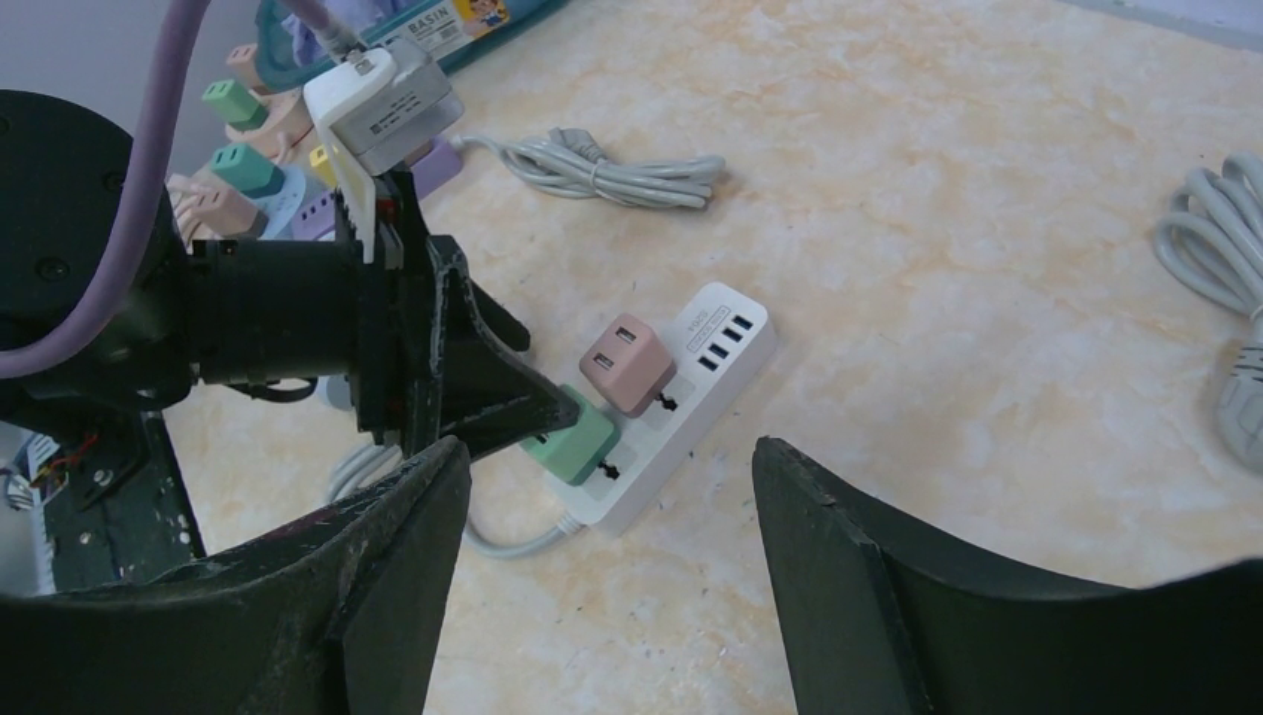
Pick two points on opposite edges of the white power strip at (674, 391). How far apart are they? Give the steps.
Actual size ~ 15.9 cm
Edge pixels: (572, 516), (751, 299)
Size in the image = sqrt((751 - 572)**2 + (516 - 299)**2) = 281 px
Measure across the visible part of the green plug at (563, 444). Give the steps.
Actual size ~ 4.0 cm
Edge pixels: (544, 467), (594, 408)
Size in the image = sqrt((594 - 544)**2 + (467 - 408)**2) = 77 px
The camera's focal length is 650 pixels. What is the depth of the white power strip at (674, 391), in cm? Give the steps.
Depth = focal length * actual size / size in the image = 650 * 15.9 / 281 = 36.8 cm
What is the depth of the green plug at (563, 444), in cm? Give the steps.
Depth = focal length * actual size / size in the image = 650 * 4.0 / 77 = 33.8 cm
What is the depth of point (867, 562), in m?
0.082
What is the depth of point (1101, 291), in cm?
34.0
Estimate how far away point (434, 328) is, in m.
0.239
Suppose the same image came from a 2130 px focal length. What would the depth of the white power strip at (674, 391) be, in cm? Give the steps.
Depth = focal length * actual size / size in the image = 2130 * 15.9 / 281 = 120.5 cm
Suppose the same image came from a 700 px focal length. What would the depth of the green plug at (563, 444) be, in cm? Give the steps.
Depth = focal length * actual size / size in the image = 700 * 4.0 / 77 = 36.4 cm
